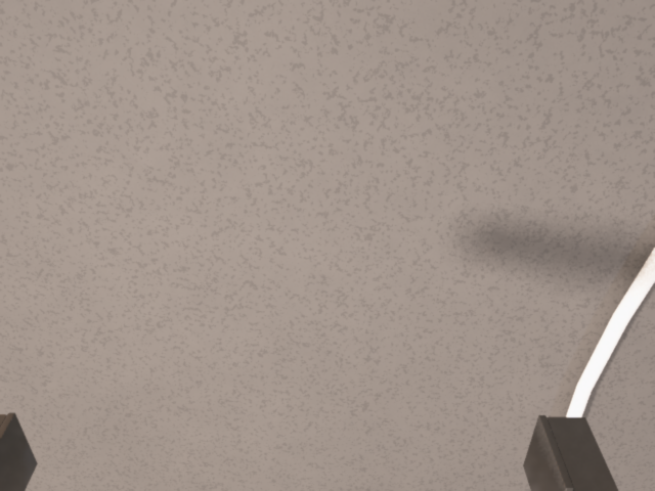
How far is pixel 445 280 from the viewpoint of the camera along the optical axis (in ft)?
0.78

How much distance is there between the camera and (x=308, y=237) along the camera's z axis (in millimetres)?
228

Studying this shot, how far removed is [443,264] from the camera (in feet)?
0.76

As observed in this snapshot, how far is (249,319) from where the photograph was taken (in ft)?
0.83

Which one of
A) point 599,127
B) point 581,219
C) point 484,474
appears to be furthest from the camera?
point 484,474

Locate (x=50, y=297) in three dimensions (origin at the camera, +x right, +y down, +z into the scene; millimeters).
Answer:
(-119, 22, 251)

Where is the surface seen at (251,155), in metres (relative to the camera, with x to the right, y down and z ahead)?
(-0.027, -0.032, 0.209)

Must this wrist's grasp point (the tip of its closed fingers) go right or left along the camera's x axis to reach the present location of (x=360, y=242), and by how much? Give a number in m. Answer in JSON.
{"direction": "right", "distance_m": 0.023}

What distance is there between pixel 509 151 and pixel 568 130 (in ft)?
0.07

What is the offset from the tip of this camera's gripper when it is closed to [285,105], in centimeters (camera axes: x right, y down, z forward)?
(-0.4, -8.9, 7.0)

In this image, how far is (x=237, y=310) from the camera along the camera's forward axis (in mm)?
251

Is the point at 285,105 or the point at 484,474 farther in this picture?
the point at 484,474

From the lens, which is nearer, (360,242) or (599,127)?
(599,127)

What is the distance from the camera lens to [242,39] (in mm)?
186

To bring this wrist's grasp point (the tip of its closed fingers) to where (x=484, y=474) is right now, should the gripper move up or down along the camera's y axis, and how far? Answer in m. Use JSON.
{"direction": "down", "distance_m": 0.078}

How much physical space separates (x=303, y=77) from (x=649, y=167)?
0.408 ft

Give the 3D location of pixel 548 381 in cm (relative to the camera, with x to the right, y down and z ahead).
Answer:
(10.1, 6.2, 26.7)

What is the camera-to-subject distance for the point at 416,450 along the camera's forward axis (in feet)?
0.98

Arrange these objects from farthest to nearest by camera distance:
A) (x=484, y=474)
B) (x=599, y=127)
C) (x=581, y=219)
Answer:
(x=484, y=474), (x=581, y=219), (x=599, y=127)

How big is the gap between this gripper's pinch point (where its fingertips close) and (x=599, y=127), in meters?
0.15

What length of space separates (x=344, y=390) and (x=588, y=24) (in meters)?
0.18

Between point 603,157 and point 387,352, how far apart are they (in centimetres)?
12.0

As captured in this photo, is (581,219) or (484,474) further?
(484,474)

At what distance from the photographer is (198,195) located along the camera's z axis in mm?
219

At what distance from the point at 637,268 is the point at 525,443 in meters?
0.11

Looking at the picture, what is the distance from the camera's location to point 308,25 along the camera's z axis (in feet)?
0.60

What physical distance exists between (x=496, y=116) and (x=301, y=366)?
0.14m
